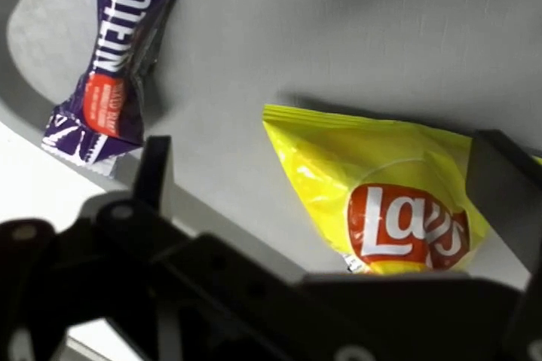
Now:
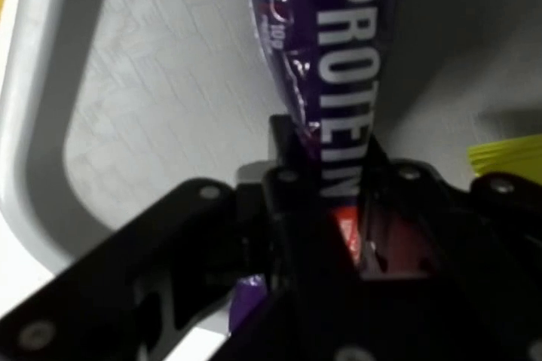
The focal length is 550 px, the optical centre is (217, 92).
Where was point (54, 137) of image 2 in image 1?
[4, 8]
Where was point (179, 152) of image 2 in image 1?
[86, 46]
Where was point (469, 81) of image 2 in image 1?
[280, 62]
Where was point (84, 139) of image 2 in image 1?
[24, 17]
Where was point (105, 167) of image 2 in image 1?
[34, 40]
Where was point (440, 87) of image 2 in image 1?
[262, 60]
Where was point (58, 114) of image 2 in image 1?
out of view
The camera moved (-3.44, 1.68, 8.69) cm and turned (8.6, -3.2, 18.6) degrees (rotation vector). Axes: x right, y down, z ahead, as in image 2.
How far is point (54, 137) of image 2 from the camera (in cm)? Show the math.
In image 1: (4, 8)
Lens distortion: small
With the camera's turn undone = (4, 8) rotated by (-8.6, 3.2, -18.6) degrees = (37, 156)
Shift in y = 156 − 137 = 19 px
Pixels from centre = 156 − 92 = 64 px
Depth = (focal length × move down − pixels from centre × move ahead) ÷ shift = (550 × 1.68 − 64 × 8.69) ÷ 19 = (924 − 556.16) ÷ 19 = 367.84 ÷ 19 = 19.4 cm
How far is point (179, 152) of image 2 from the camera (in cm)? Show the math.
In image 1: (86, 46)
Lens distortion: small
With the camera's turn undone = (86, 46) rotated by (-8.6, 3.2, -18.6) degrees = (123, 166)
Shift in x = 123 − 179 = -56 px
Pixels from centre = 123 − 217 = -94 px
Depth = (focal length × move right − pixels from centre × move ahead) ÷ shift = (550 × (-3.44) − (-94) × 8.69) ÷ (-56) = (-1892 − (-816.86)) ÷ (-56) = -1075.14 ÷ (-56) = 19.2 cm
